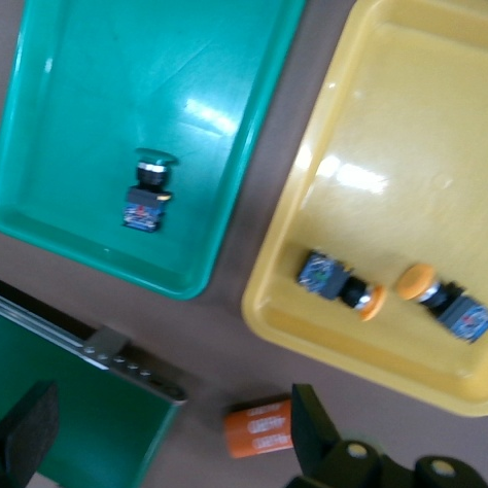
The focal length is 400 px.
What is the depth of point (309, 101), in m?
0.37
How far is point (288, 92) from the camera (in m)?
0.37
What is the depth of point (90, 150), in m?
0.42
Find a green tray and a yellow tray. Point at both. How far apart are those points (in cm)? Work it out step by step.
Green tray: pixel (115, 77), depth ~ 39.7 cm
Yellow tray: pixel (411, 172), depth ~ 36.6 cm
Difference in the image plane ~ 29.7 cm
Depth difference = 39.7 - 36.6 = 3.1 cm
Distance = sqrt(difference in the image plane**2 + depth difference**2) = sqrt(29.7**2 + 3.1**2) = 29.9 cm
